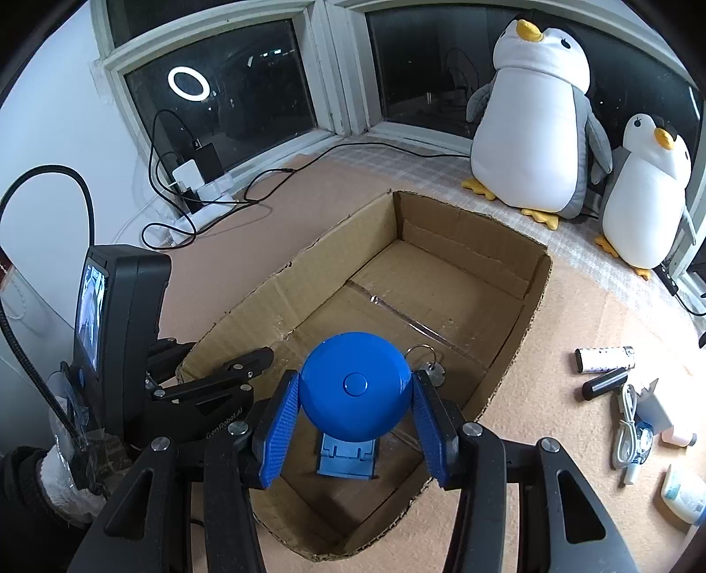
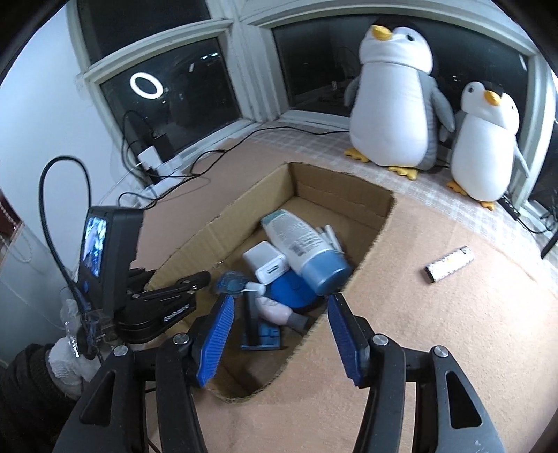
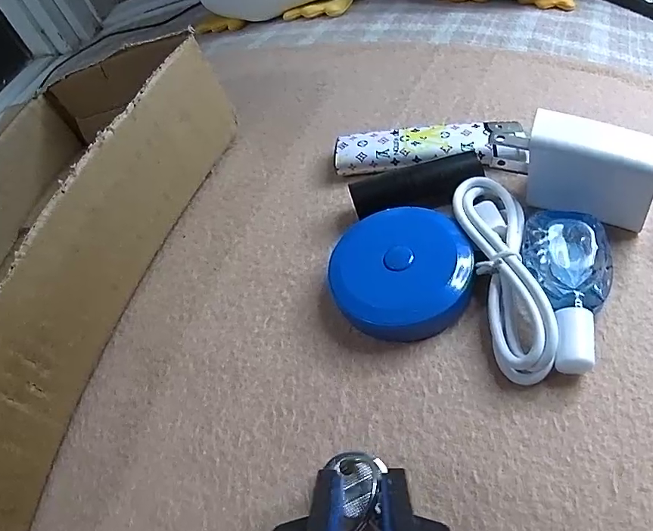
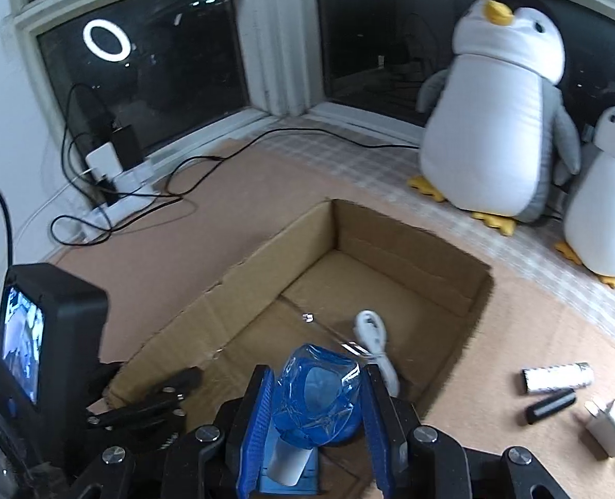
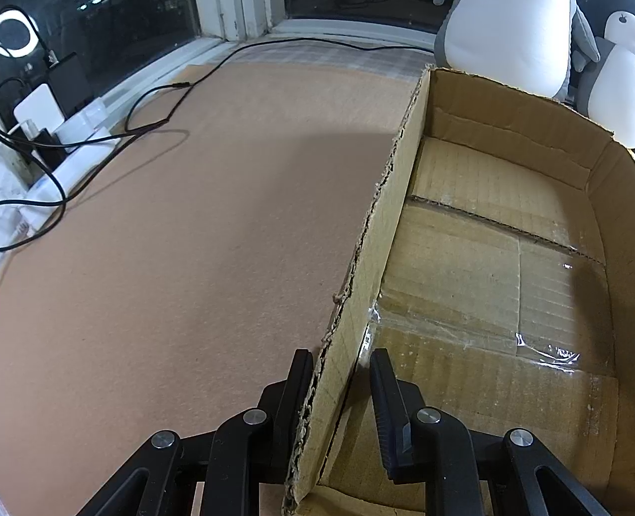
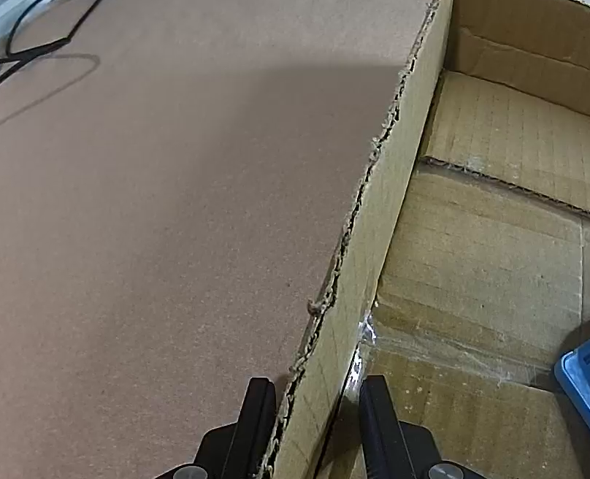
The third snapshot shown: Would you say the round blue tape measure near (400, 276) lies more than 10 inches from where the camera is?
no
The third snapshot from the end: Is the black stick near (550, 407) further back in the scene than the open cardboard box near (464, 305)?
no
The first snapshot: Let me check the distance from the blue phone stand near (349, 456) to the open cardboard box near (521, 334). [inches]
5.4 inches
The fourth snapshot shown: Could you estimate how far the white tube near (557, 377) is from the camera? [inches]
7.6 inches
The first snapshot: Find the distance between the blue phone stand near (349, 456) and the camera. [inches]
6.4 inches
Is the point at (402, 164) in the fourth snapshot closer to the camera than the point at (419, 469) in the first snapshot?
no
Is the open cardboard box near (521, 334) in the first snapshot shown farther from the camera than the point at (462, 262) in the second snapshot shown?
no
